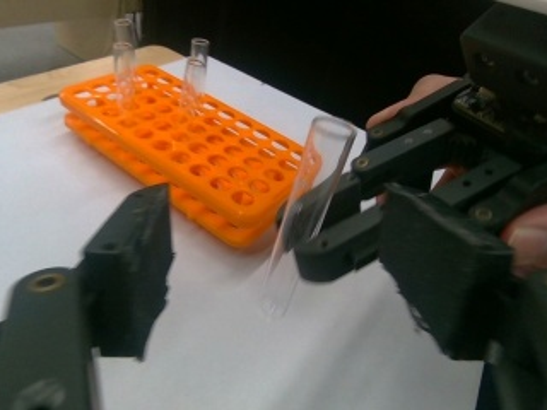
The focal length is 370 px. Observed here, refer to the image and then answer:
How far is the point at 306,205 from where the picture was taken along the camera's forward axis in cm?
13.9

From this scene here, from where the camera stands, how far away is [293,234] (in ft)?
0.483

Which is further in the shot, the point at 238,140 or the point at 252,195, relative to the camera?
the point at 238,140

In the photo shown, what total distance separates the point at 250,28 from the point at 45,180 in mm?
1050

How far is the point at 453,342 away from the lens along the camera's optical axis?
80mm

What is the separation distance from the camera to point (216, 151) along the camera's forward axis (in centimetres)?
32.3

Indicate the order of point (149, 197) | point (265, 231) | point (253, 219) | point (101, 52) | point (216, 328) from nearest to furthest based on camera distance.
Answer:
1. point (149, 197)
2. point (216, 328)
3. point (253, 219)
4. point (265, 231)
5. point (101, 52)

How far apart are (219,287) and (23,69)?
6.361 feet

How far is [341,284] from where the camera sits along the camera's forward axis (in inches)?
12.18

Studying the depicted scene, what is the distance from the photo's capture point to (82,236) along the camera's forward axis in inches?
10.99

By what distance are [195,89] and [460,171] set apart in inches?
8.95

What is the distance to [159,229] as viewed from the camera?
0.289ft

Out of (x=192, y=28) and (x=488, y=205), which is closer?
(x=488, y=205)

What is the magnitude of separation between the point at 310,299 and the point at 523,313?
22.8 centimetres

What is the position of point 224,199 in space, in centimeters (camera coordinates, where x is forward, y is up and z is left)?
(28.1, 0.5, 3.8)

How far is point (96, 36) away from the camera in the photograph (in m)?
1.688

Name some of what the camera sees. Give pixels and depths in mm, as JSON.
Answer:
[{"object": "tube", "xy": [301, 212], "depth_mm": 141}]

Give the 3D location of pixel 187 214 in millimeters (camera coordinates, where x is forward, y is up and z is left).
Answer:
(305, -8, 73)
